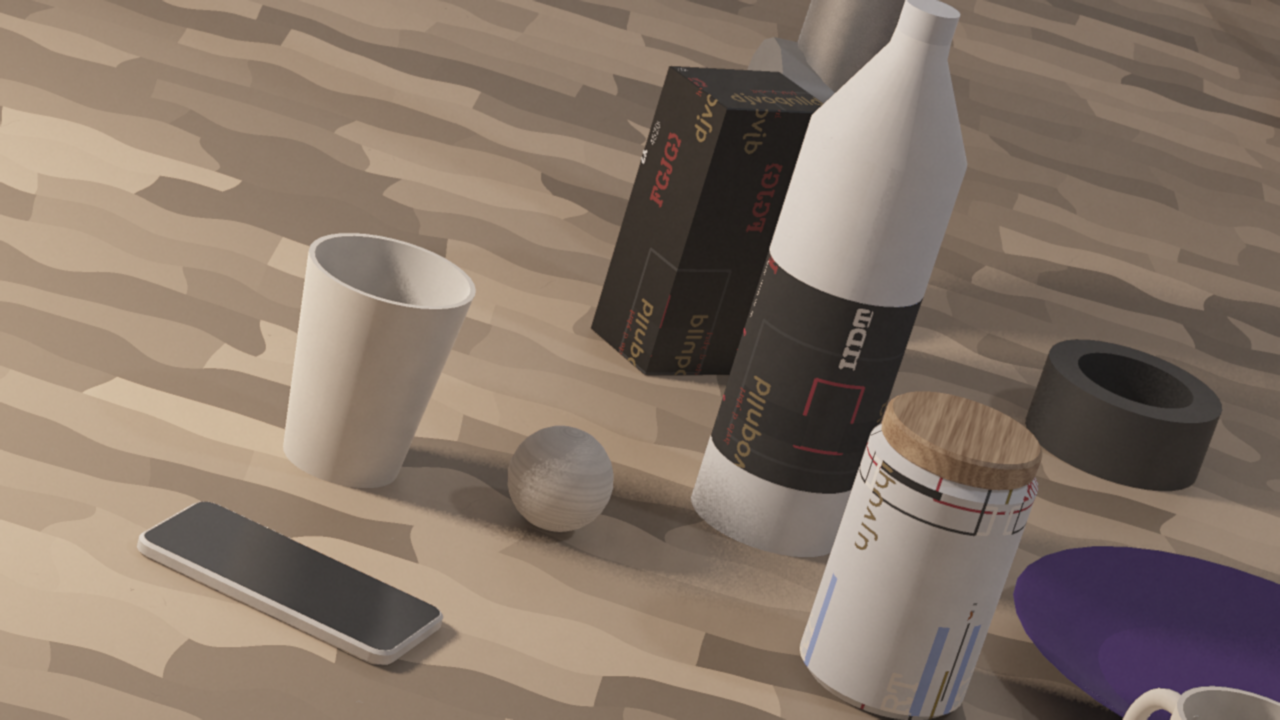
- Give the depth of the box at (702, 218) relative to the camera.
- About 2.14 metres.
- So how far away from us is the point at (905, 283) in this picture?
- About 1.95 metres.
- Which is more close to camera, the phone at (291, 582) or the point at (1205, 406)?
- The phone at (291, 582), by the look of it.
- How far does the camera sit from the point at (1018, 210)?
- The depth is 2.67 metres.
